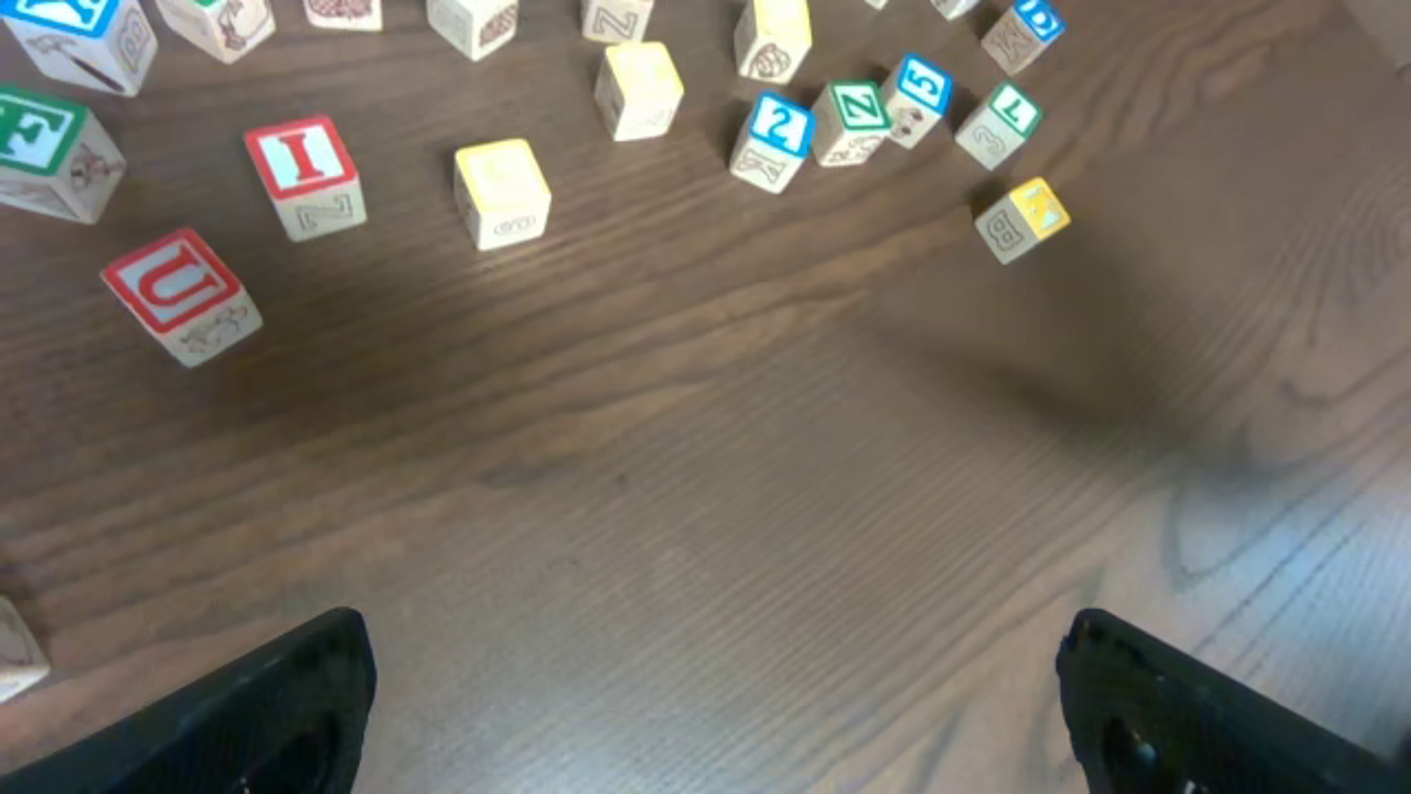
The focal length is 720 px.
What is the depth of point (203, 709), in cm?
6.8
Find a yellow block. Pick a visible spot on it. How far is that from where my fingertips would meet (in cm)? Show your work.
Where the fingertips would meet: pixel (703, 651), depth ≈ 9.5 cm
Yellow block: pixel (497, 166), depth ≈ 28.4 cm
Ahead = object depth − fingertip depth = 28.4 − 9.5 = 18.9 cm
Right of the fingertips ≈ -8.4 cm
Down from the fingertips ≈ -12.6 cm
Total distance = √(ahead² + right² + down²) = √(18.9² + (-8.4)² + (-12.6)²) = 24.2 cm
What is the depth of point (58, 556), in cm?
22.6
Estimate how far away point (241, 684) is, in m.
0.072
